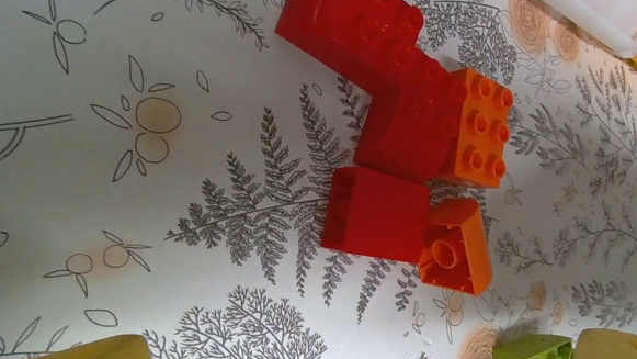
Seen through the back of a slide of this image, which side holds the orange lego at x=454, y=259, left or right?
left
Pushing it away from the image centre, which direction does the orange lego at x=454, y=259 go: right or left?
right
